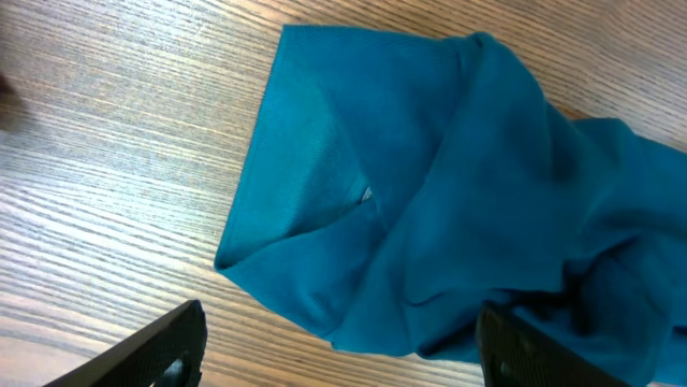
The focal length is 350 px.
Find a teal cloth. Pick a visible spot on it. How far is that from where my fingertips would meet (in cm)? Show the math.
Where the fingertips would meet: at (340, 318), depth ≈ 9.5 cm
Teal cloth: at (433, 200), depth ≈ 19.2 cm
Forward = object depth − fingertip depth = 19.2 − 9.5 = 9.7 cm
Right of the fingertips ≈ 5.0 cm
Down from the fingertips ≈ -3.1 cm
Total distance = √(forward² + right² + down²) = √(9.7² + 5.0² + (-3.1)²) = 11.3 cm
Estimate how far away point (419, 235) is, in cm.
19.9
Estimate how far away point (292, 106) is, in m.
0.178
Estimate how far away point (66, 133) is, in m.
0.177
